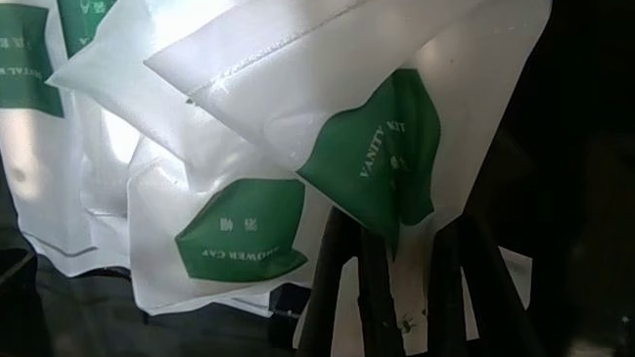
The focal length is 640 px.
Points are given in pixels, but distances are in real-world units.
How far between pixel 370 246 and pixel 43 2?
103 mm

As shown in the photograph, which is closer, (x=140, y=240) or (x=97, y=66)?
(x=97, y=66)

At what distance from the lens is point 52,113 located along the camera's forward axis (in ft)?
0.574

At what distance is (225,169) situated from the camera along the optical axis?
0.134 m

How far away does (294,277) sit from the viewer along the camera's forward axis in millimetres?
151

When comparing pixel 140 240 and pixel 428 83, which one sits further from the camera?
pixel 140 240

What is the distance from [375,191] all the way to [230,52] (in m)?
0.035

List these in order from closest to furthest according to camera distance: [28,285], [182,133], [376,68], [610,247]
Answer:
1. [376,68]
2. [182,133]
3. [610,247]
4. [28,285]

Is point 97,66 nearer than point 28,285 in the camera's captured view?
Yes

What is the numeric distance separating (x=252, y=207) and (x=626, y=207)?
87mm

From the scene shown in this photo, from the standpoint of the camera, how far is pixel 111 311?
19.4 cm

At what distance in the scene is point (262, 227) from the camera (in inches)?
5.46

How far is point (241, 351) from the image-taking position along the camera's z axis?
18.0cm

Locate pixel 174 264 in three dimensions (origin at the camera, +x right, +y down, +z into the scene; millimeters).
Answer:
(-34, 21, 152)

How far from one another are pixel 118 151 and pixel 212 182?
0.131 ft

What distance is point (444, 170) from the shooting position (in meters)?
0.120

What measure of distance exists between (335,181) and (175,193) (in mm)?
42

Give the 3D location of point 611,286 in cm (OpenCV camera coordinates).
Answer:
(7.5, 2.7, 15.7)

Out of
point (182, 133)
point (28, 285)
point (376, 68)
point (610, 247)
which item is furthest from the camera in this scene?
point (28, 285)

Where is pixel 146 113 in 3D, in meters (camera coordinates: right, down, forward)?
(-0.034, -0.013, 0.133)

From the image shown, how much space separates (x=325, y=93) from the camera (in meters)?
0.113

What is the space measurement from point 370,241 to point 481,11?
0.044 metres

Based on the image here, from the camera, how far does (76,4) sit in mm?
148
